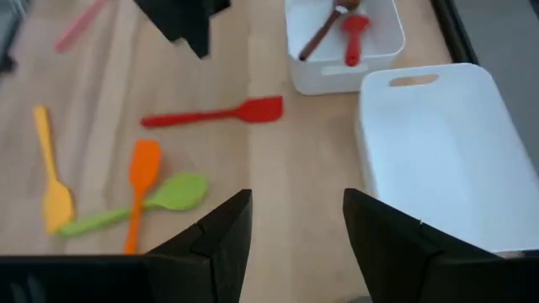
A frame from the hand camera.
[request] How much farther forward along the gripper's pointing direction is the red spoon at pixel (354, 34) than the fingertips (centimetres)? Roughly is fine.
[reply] 35 centimetres
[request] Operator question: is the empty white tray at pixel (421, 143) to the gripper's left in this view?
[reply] no
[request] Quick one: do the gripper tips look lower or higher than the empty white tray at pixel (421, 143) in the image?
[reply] lower
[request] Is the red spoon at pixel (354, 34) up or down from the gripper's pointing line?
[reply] up
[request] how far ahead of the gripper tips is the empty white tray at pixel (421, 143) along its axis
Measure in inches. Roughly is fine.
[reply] 9 inches
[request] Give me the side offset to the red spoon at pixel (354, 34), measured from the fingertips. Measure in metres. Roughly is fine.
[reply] 0.11 metres to the right
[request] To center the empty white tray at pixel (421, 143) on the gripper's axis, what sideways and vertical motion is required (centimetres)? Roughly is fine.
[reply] 19 centimetres to the right; 6 centimetres down
